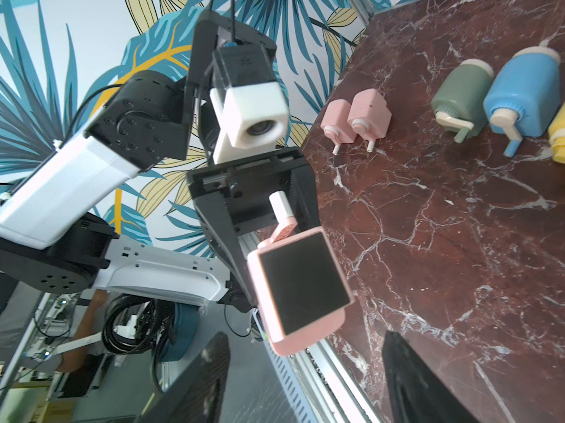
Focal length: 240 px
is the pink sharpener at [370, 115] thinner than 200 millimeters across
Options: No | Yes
Yes
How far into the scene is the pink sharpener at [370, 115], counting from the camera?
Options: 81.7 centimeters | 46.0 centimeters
46.0 centimeters
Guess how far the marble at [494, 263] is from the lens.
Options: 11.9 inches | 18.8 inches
11.9 inches
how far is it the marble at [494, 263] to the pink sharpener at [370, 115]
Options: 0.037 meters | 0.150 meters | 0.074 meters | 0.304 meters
0.304 meters
